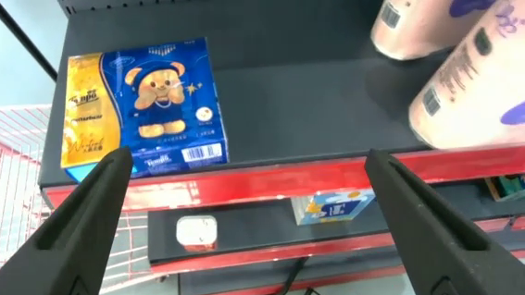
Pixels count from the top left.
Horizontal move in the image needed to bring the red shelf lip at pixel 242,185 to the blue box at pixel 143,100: left.
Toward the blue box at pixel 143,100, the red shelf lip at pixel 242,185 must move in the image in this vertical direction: up.
